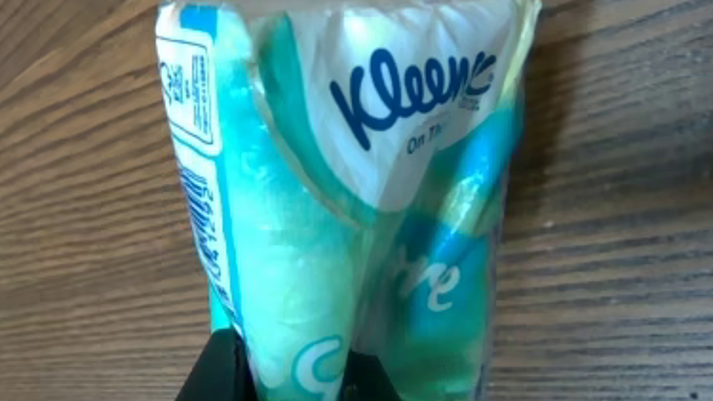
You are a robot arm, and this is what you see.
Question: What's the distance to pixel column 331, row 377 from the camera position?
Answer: 8.1 cm

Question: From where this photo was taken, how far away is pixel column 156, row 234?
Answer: 18.8 cm

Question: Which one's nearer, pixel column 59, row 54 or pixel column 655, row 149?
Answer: Pixel column 655, row 149

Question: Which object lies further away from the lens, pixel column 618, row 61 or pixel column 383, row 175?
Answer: Pixel column 618, row 61

